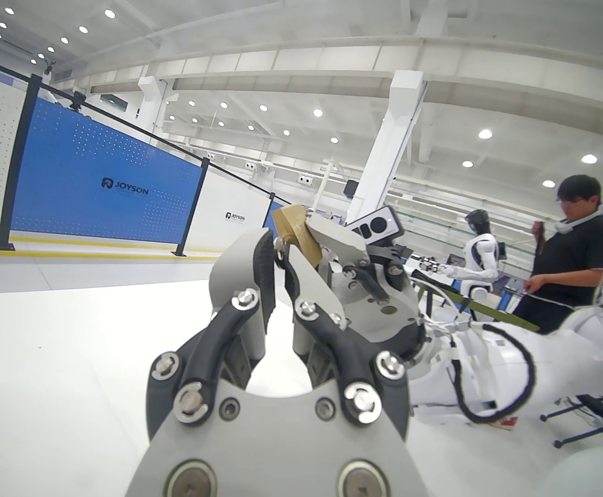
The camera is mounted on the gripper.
- Guess how far pixel (x=153, y=155) is from the lens. (Unit: feet) Leave out the unit.
= 6.6
- How far apart are pixel (x=99, y=277) and pixel (x=153, y=155) in real space, point to point (feet)? Leave out the unit.
= 3.8
- Quick one: pixel (x=99, y=436) or pixel (x=99, y=277), which is farther out from the camera?
= pixel (x=99, y=277)
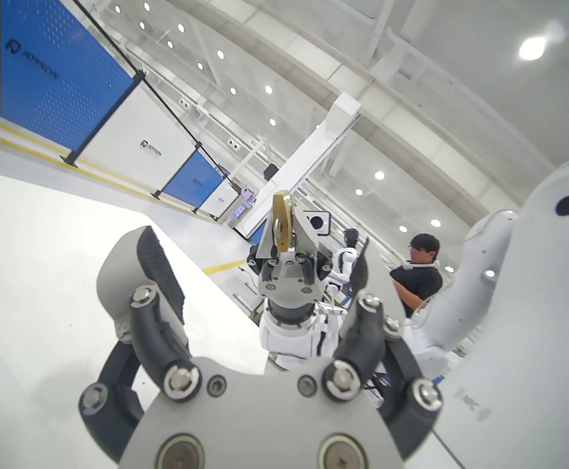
- Guess how far pixel (x=88, y=331) is from the lens. (Unit: feet) Leave out the unit.
= 0.8
- How far apart are pixel (x=89, y=312) and pixel (x=121, y=229) in real space, point to point (feet)? Leave out the unit.
= 1.0
- Quick one: pixel (x=55, y=215) or pixel (x=79, y=96), which is farther out from the camera?
= pixel (x=79, y=96)
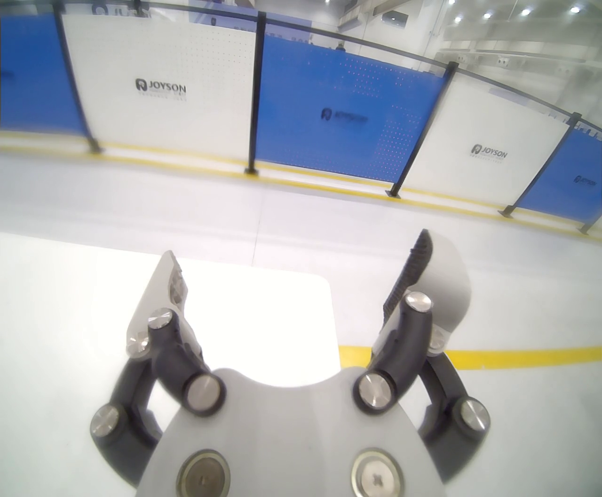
- Guess how far pixel (x=452, y=192) is from the lens. (Unit: feet) Leave out the unit.
= 7.7
- How far apart are pixel (x=308, y=33) and pixel (x=452, y=192) in real space, point to point (feet)? Leave out the unit.
= 6.6
- Quick one: pixel (x=210, y=89) or pixel (x=396, y=273), which is farther out from the camera?
= pixel (x=210, y=89)
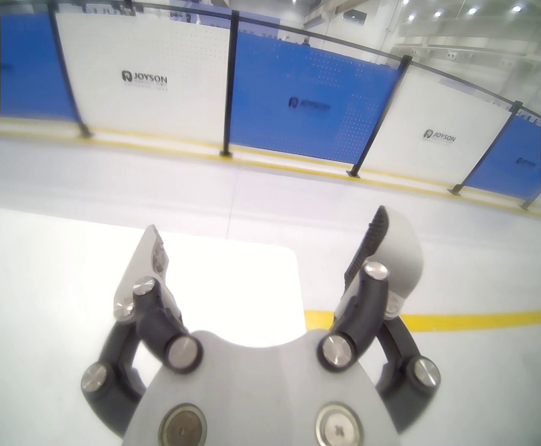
- Guess how far pixel (x=88, y=173) is from the lens. (Unit: feet) Leave out the unit.
= 5.0
- How far apart are pixel (x=180, y=289) and pixel (x=209, y=24) in real space, point to point (feet)? Leave out the unit.
= 6.4
